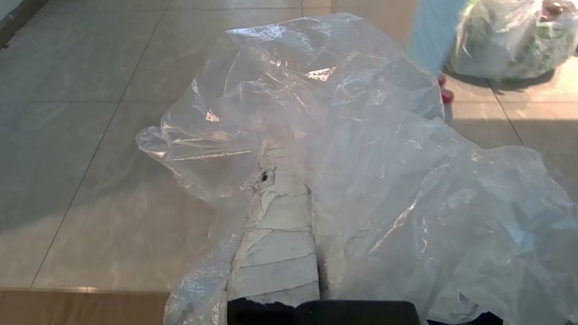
### How much further from the camera does the spot at pixel column 542, row 118 appear to be than the spot at pixel column 387, row 16, in inches? A rough figure will do. Just the number.
29

### Distance of the spot at pixel column 99, row 290 from the lens, in inches? A rough figure will do. Just the number.
29

### camera distance: the spot at pixel column 540, row 20 less than the spot at pixel column 202, row 9?
yes

